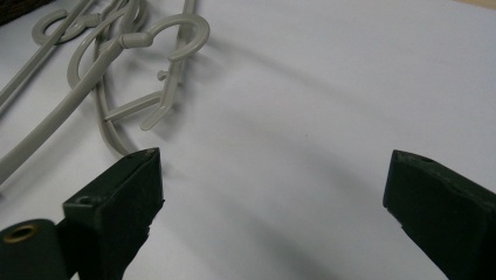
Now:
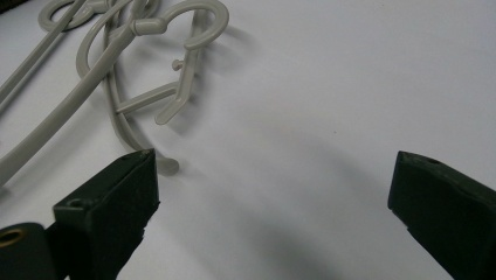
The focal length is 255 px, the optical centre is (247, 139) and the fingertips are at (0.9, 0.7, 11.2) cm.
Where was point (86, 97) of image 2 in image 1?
[77, 106]
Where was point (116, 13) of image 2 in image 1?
[106, 27]
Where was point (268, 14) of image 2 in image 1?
[248, 27]
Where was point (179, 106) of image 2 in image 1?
[163, 113]
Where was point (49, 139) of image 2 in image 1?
[41, 144]
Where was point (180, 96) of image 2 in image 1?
[164, 104]
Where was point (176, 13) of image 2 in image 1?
[161, 27]
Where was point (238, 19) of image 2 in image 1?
[219, 31]
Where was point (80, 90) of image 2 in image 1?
[70, 99]
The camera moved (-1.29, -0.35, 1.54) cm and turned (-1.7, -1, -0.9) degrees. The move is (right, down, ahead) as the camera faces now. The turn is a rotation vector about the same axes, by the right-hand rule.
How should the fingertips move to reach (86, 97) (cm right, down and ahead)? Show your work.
Same point in image 1: (77, 106)
Lens distortion: small
With the camera's turn undone = (77, 106) rotated by (1.7, 1, 0.9) degrees = (83, 96)
Parallax in x = 83 - 86 = -3 px, too small to triangulate
Estimated depth ≈ 19.0 cm
Right of the camera = (x - centre x) * depth / focal length = (86 - 247) * 19.0 / 255 = -12.0 cm
Down from the camera = (y - centre y) * depth / focal length = (97 - 139) * 19.0 / 255 = -3.1 cm
Offset = (right, down, depth) - fingertips = (-12.0, -3.1, 19.0) - (0.9, 0.7, 11.2) = (-12.9, -3.8, 7.8) cm
Is that point where the fingertips would close? no
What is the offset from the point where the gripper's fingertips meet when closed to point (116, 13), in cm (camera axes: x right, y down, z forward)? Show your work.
Same point in image 1: (106, 27)
Lens distortion: small
With the camera's turn undone = (106, 27) rotated by (1.7, 1, 0.9) degrees = (112, 17)
Parallax in x = 112 - 116 = -4 px, too small to triangulate
Estimated depth ≈ 24.6 cm
Right of the camera ≈ -12.8 cm
Down from the camera ≈ -12.4 cm
Offset = (right, down, depth) - fingertips = (-12.8, -12.4, 24.6) - (0.9, 0.7, 11.2) = (-13.7, -13.1, 13.4) cm
Is that point where the fingertips would close? no
